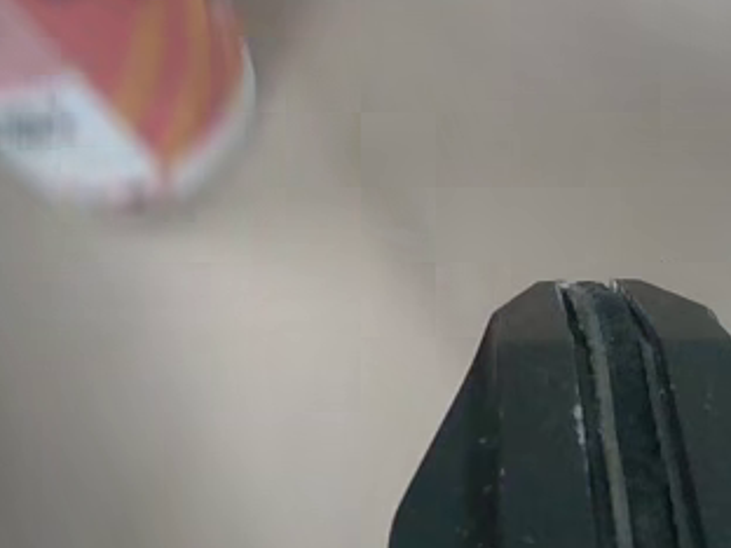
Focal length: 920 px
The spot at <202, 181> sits 19.3 cm from the camera.
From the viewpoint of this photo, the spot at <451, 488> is 6.7 cm away.
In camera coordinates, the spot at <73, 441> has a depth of 18.3 cm.
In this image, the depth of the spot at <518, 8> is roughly 18.5 cm.
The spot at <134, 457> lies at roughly 17.9 cm from the camera.
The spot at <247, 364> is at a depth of 17.9 cm.
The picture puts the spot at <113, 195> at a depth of 19.1 cm.
